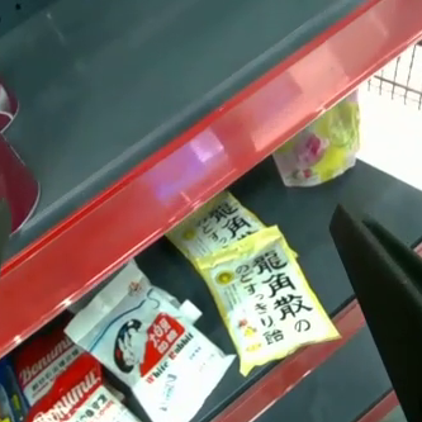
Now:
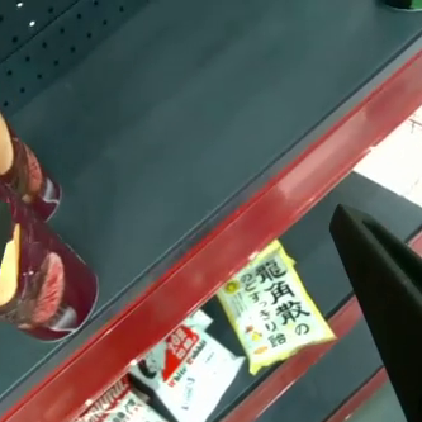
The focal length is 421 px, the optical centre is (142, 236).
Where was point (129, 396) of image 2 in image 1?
[101, 391]
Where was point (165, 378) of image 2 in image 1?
[143, 373]
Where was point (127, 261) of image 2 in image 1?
[78, 166]
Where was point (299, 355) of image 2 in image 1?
[299, 354]
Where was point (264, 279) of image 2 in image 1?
[262, 270]
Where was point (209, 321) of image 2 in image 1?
[198, 314]
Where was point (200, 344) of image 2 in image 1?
[186, 337]
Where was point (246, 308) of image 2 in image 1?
[240, 300]
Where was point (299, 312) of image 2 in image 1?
[300, 307]
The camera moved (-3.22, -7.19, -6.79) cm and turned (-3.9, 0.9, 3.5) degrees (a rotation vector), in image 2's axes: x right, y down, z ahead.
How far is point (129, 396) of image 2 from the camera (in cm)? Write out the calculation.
Match in image 1: (101, 391)
Lens distortion: small
With the camera's turn undone = (101, 391) rotated by (3.9, -0.9, -3.5) degrees = (104, 362)
Disparity in y = 362 - 396 = -34 px
Pixels from centre = 362 - 236 = 126 px
Depth = (focal length × move down - pixels from centre × move ahead) / disparity = (421 × (-7.19) - 126 × (-6.79)) / (-34) = (-3026.99 - (-855.54)) / (-34) = -2171.45 / (-34) = 63.9 cm
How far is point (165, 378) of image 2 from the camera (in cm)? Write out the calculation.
Match in image 1: (143, 373)
Lens distortion: small
With the camera's turn undone = (143, 373) rotated by (3.9, -0.9, -3.5) degrees = (144, 342)
Disparity in y = 342 - 378 = -36 px
Pixels from centre = 342 - 236 = 106 px
Depth = (focal length × move down - pixels from centre × move ahead) / disparity = (421 × (-7.19) - 106 × (-6.79)) / (-36) = (-3026.99 - (-719.74)) / (-36) = -2307.25 / (-36) = 64.1 cm
